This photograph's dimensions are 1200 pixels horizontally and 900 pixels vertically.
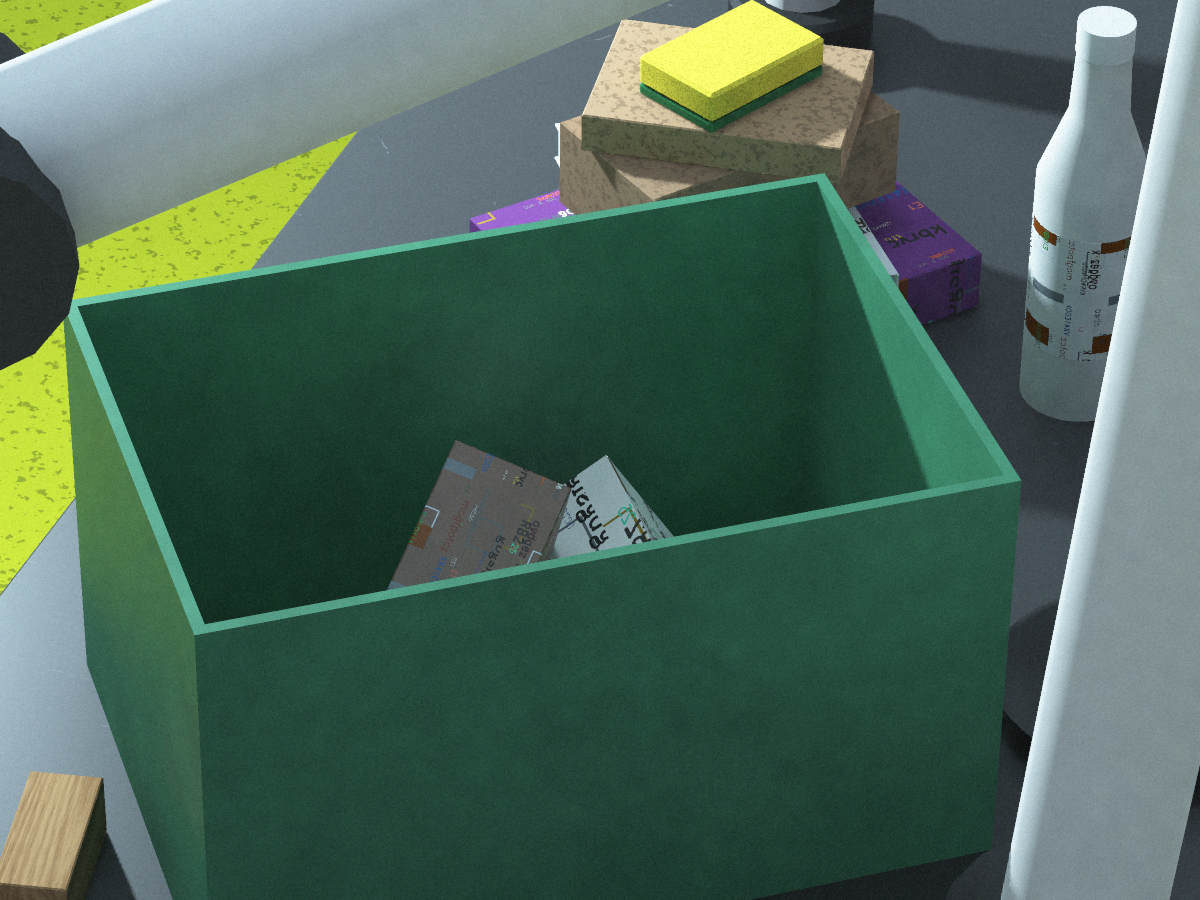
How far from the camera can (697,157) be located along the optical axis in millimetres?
2536

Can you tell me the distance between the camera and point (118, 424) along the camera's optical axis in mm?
2167

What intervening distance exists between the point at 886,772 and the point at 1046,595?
0.787 ft

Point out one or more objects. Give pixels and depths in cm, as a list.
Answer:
- bottle [1083,224]: 247.3 cm

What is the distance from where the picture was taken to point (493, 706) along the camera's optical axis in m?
2.12

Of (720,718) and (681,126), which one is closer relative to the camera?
(720,718)

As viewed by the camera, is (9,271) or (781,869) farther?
(781,869)

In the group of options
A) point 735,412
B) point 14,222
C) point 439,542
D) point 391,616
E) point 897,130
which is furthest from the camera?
point 897,130

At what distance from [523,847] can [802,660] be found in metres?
0.15

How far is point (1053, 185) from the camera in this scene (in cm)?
247.3

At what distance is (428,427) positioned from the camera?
2347 mm

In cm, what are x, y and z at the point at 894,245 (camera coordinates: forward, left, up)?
(261.6, -16.1, 11.2)

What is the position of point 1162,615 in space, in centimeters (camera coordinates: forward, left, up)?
(189.7, -22.3, -6.6)

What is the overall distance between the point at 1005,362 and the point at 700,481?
0.812 ft

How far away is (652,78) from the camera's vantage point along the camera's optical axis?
8.333 ft

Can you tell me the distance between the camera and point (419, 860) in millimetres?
2162

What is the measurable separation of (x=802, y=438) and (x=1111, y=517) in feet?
1.81

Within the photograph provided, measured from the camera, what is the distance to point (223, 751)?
6.853 feet
